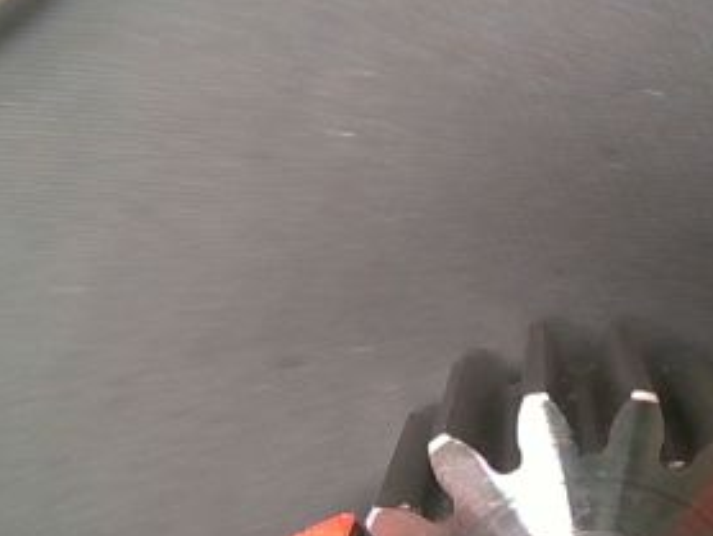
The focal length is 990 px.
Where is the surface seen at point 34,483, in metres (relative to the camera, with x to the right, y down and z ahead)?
(-0.038, 0.026, 0.124)

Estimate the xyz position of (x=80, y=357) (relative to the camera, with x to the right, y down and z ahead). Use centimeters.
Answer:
(-3.2, 1.1, 12.0)

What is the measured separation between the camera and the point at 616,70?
4.00 inches

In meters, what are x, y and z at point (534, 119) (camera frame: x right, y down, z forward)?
(0.019, -0.016, 0.104)

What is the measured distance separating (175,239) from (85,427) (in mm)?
26

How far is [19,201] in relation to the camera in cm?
11.8

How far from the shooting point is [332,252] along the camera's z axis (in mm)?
112

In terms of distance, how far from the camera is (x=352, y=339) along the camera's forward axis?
11.3 cm

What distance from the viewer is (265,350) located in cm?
11.5

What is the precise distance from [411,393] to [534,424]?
1.42 inches

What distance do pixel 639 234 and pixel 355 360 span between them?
3.5 centimetres

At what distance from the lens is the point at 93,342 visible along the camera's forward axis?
0.119m

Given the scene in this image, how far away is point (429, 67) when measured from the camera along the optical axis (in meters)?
0.106

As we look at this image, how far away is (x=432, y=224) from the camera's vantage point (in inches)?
4.28

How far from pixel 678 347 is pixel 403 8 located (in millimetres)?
47

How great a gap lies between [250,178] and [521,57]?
1.27 inches

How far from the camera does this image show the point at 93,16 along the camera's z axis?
0.111m
